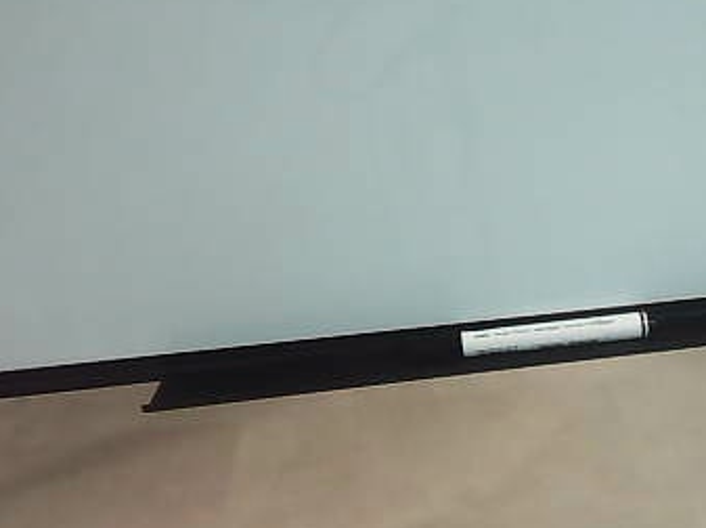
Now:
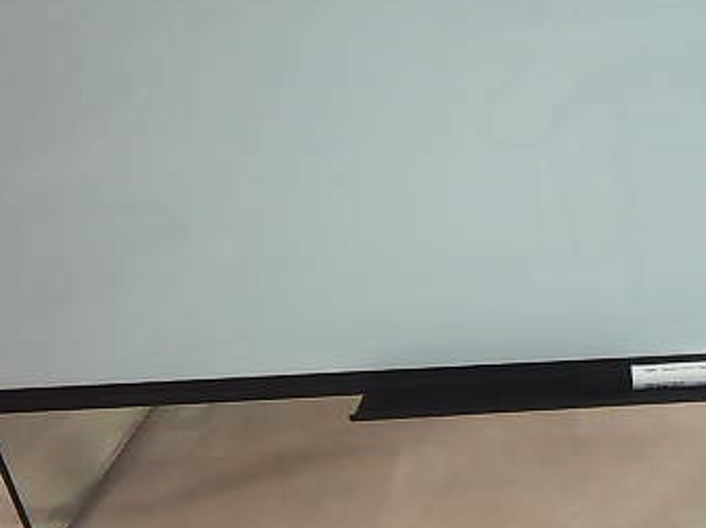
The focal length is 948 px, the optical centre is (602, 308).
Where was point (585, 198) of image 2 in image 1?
[396, 153]
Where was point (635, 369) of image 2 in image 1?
[466, 336]
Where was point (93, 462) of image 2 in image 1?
out of view
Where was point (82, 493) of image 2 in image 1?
out of view
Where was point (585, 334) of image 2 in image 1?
[408, 301]
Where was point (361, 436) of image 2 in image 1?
[200, 414]
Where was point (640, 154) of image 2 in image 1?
[452, 104]
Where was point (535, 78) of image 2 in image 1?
[327, 21]
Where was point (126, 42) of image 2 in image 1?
out of view
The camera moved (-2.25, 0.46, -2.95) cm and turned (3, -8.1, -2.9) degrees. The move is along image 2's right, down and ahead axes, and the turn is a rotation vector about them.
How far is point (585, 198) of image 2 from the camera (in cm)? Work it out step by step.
Match in image 1: (396, 153)
Lens distortion: small
Without the rotation = (396, 153) rotated by (-3, 8.1, 2.9) degrees = (541, 200)
Shift in x = 541 − 585 = -44 px
Pixels from centre = 541 − 602 = -61 px
Depth = (focal length × move right − pixels from centre × move ahead) / shift = (948 × (-2.25) − (-61) × (-2.95)) / (-44) = (-2133 − 179.95) / (-44) = -2312.95 / (-44) = 52.6 cm
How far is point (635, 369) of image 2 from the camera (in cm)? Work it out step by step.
Match in image 1: (466, 336)
Lens distortion: small
Without the rotation = (466, 336) rotated by (-3, 8.1, 2.9) degrees = (598, 382)
Shift in x = 598 − 635 = -37 px
Pixels from centre = 598 − 602 = -4 px
Depth = (focal length × move right − pixels from centre × move ahead) / shift = (948 × (-2.25) − (-4) × (-2.95)) / (-37) = (-2133 − 11.8) / (-37) = -2144.8 / (-37) = 58.0 cm
